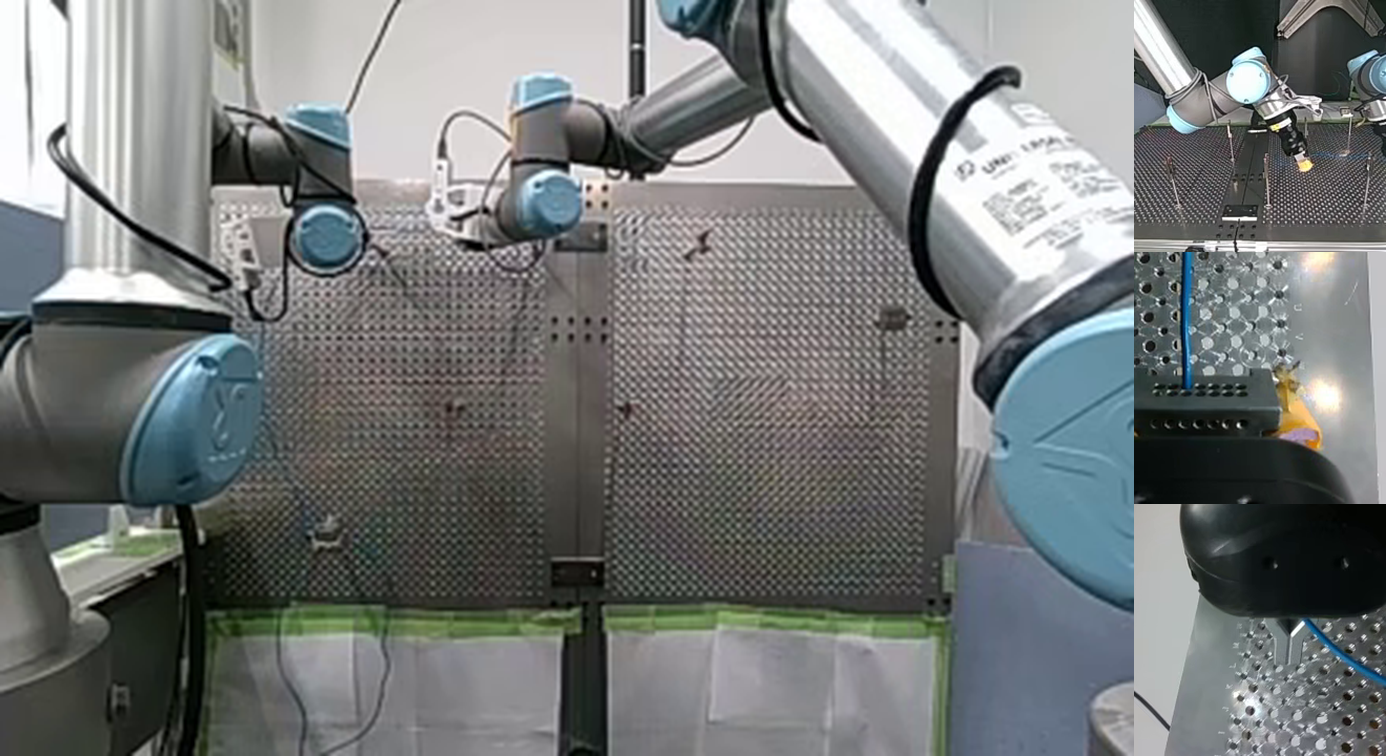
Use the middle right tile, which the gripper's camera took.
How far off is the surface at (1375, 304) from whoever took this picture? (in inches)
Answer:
13.2 inches
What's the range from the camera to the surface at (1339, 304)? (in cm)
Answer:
31.9 centimeters
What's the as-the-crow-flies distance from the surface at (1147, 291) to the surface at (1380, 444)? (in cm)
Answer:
20.6 centimeters
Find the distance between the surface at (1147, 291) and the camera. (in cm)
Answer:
29.6 centimeters
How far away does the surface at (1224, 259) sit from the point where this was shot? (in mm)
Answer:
302 millimeters
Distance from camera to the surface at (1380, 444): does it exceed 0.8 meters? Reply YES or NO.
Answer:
NO
